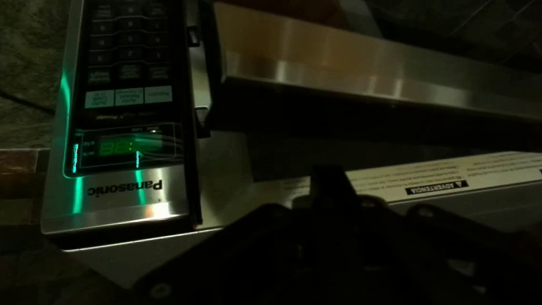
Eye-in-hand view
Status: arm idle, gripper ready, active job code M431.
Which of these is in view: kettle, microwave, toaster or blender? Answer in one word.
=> Microwave
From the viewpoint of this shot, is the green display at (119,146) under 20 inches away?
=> Yes
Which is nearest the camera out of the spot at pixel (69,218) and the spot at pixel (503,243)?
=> The spot at pixel (503,243)
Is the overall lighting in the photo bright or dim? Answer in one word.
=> Dim
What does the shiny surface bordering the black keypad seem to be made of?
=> Brushed metal
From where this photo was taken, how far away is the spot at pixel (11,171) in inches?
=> Roughly 24.4 inches
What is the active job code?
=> M431
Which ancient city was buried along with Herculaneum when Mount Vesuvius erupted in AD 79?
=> Pompeii
